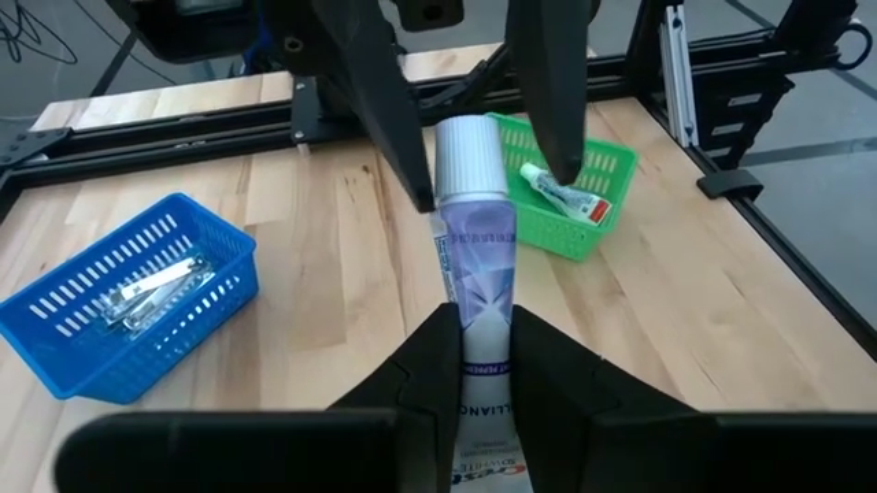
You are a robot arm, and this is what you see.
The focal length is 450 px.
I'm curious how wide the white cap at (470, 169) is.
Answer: 0.014 m
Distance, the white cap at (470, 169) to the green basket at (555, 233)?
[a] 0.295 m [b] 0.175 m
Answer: [a]
